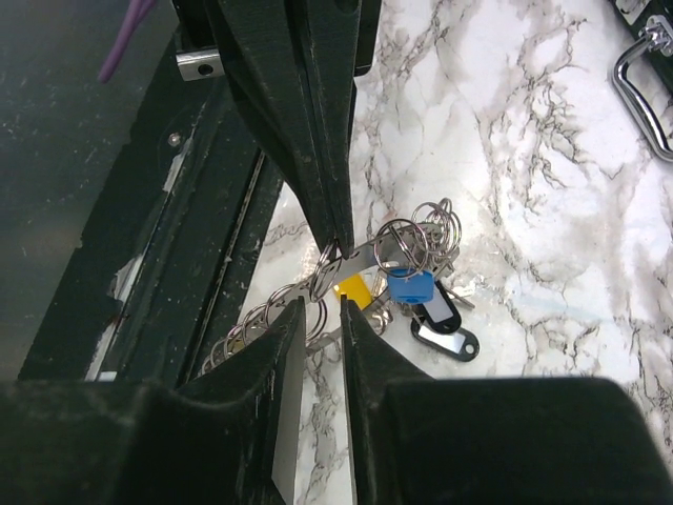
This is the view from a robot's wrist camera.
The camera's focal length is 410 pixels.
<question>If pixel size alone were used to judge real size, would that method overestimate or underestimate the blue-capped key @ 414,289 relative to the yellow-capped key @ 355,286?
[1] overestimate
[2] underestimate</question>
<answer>[1] overestimate</answer>
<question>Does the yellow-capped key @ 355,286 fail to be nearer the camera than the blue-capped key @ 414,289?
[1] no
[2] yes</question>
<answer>[2] yes</answer>
